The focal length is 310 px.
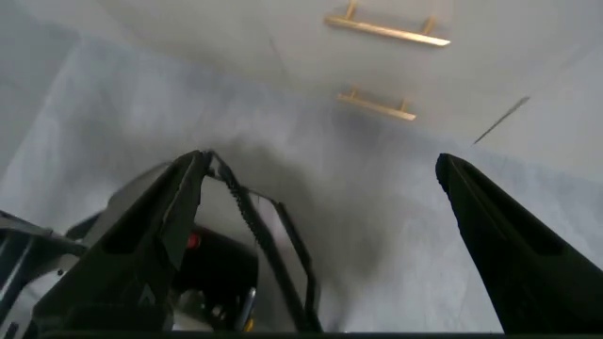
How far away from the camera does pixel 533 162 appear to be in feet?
2.054

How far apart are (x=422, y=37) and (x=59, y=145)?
1041 millimetres

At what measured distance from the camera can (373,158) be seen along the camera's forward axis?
0.713 meters

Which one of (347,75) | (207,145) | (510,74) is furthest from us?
(207,145)

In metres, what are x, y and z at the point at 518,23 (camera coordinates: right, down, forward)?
(0.221, -0.146, 0.307)

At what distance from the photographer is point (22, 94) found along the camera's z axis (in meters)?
0.938

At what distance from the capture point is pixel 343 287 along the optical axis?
68.0 cm

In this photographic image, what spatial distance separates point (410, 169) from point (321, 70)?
0.997 feet

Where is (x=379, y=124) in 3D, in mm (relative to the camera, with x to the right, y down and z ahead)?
(189, -103, 728)

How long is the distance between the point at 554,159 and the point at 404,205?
0.288m

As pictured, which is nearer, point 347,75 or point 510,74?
point 510,74

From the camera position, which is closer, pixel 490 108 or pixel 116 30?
pixel 490 108

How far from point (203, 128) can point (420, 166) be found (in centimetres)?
55.7

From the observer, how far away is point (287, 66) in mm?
617

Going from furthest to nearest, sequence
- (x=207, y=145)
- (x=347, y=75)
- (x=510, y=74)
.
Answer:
(x=207, y=145) → (x=347, y=75) → (x=510, y=74)

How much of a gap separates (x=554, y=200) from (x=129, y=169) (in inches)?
40.23

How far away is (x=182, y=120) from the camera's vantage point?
84.8 cm

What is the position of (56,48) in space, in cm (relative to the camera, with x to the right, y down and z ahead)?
(-77.3, -38.2, 97.4)

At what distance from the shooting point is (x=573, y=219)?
2.006ft

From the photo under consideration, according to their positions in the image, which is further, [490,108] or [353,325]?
[353,325]

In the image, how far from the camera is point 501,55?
35.8 cm

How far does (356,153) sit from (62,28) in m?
1.004

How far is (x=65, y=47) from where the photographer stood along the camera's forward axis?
0.993m
